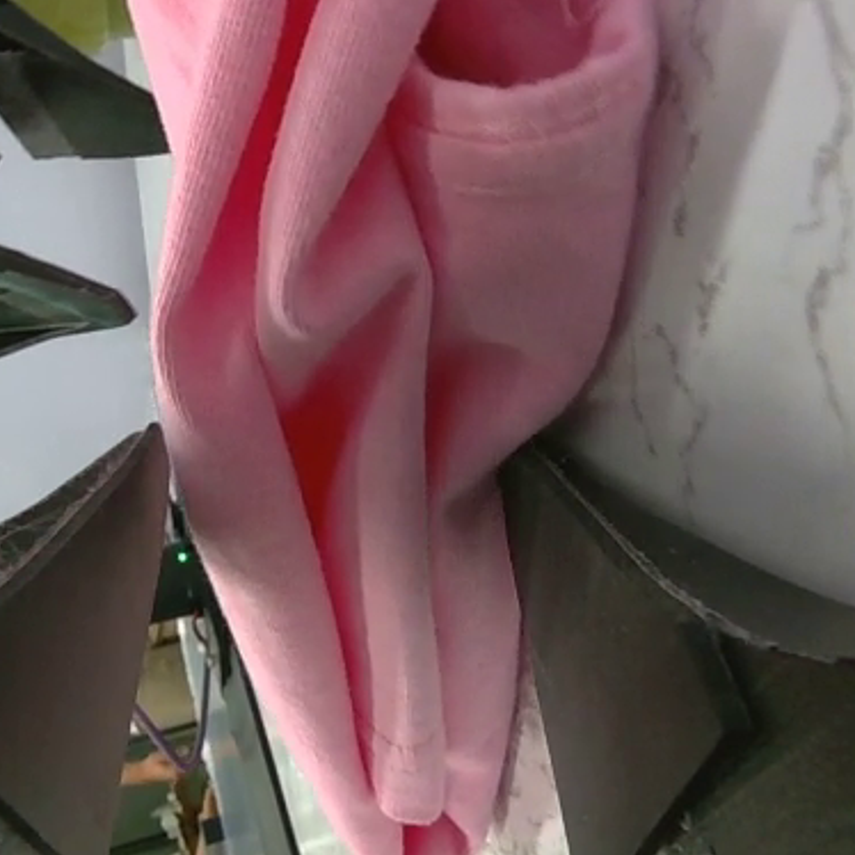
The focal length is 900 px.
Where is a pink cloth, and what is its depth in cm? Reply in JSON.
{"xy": [398, 51], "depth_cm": 9.3}
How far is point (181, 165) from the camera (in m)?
0.10
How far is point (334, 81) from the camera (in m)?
0.09
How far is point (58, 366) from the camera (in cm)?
97.8
